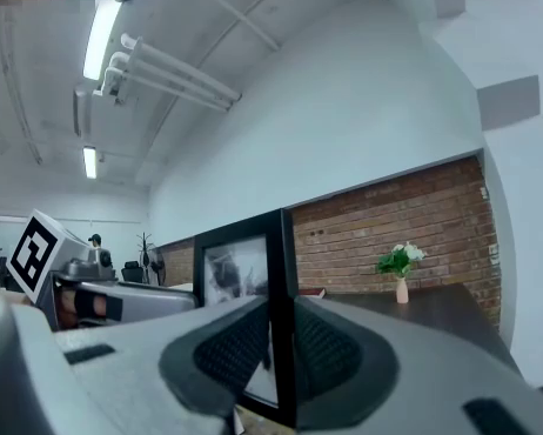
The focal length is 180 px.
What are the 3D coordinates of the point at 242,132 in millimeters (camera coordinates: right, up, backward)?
(-295, 849, -1674)

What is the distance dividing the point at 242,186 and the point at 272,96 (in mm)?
865

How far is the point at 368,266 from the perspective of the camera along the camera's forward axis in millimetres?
1009

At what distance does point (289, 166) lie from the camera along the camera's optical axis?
1280mm

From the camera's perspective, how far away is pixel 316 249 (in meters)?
1.266

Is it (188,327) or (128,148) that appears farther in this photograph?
(128,148)

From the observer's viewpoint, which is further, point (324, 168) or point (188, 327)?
point (324, 168)

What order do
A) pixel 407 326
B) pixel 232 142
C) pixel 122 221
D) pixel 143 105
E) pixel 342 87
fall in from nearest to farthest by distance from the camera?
pixel 407 326, pixel 342 87, pixel 232 142, pixel 143 105, pixel 122 221

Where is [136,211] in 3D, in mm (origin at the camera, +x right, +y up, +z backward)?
(-3329, 150, -3880)

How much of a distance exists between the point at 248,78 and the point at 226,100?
0.354m

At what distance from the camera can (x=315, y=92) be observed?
1.133 metres

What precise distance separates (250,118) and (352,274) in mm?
1621

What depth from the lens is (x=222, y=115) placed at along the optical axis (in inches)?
76.72

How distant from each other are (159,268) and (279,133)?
2.876 m

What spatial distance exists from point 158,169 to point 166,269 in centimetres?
217.8

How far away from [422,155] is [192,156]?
8.694 ft

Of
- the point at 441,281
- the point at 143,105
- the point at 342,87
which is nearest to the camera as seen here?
the point at 441,281

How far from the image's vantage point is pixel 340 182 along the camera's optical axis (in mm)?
1022

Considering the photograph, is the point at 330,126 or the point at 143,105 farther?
the point at 143,105

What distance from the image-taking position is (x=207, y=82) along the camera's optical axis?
1506 mm

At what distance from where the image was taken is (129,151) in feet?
9.237

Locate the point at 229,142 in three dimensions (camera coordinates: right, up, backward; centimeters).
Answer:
(-45.4, 79.8, -181.3)

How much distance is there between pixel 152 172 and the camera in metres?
3.615
